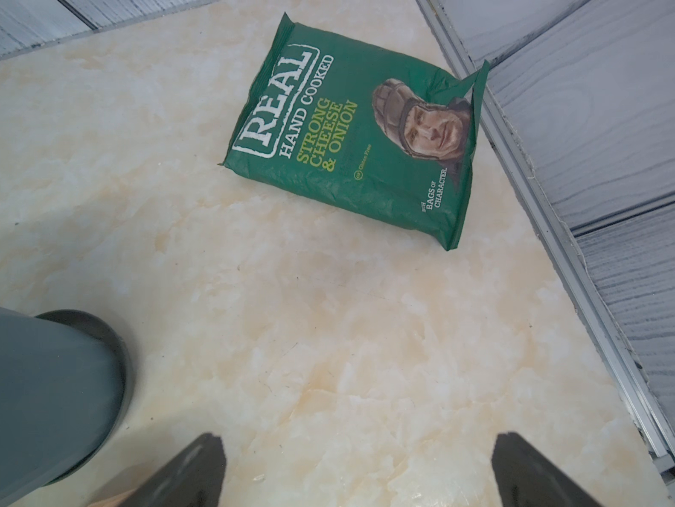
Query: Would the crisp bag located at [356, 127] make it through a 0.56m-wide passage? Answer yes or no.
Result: yes
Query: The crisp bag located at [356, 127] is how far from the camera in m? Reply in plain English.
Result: The crisp bag located at [356, 127] sits 0.287m from the camera.
